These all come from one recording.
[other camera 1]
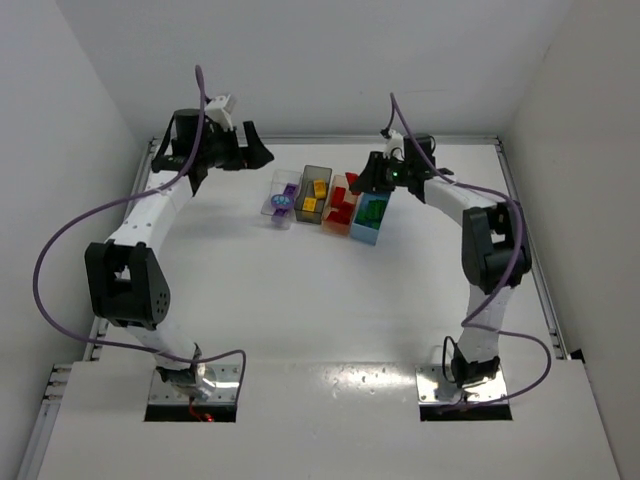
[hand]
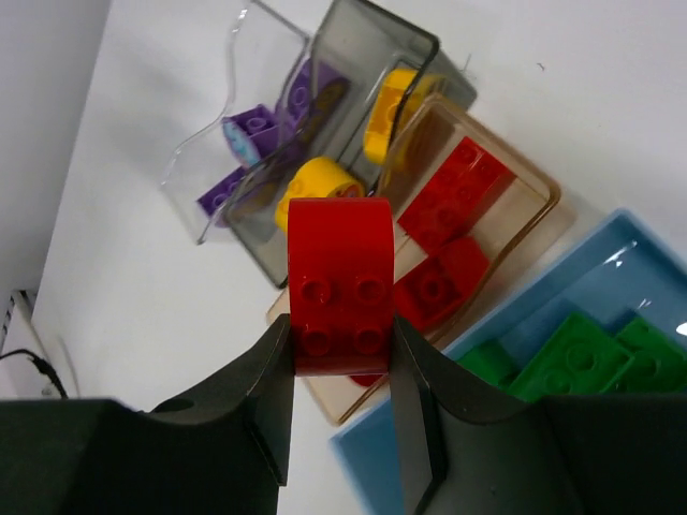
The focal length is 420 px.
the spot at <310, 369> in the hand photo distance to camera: 13.1 cm
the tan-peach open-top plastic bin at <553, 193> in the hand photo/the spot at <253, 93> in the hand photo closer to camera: the tan-peach open-top plastic bin at <553, 193> in the hand photo
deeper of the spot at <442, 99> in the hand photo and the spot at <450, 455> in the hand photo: the spot at <442, 99> in the hand photo
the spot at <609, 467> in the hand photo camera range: 3.1 cm
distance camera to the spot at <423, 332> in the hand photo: 23.8 cm
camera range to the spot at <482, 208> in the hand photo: 23.5 cm
